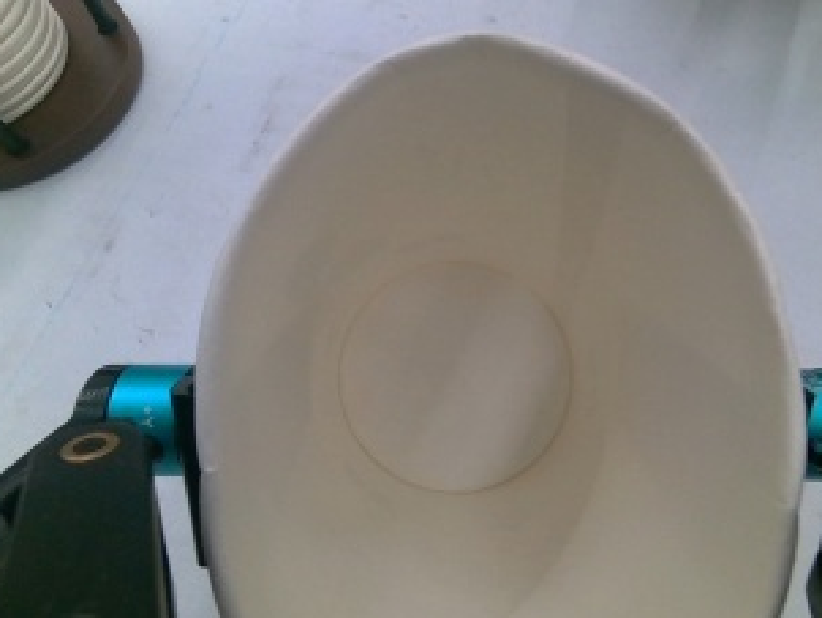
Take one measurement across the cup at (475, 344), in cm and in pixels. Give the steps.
Physical span ≈ 7.6 cm
Edges: (200, 344), (787, 344)
Apparent span = 787 − 200 = 587 px
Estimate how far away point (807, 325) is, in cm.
19.2
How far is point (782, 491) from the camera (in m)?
0.073
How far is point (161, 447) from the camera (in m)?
0.079
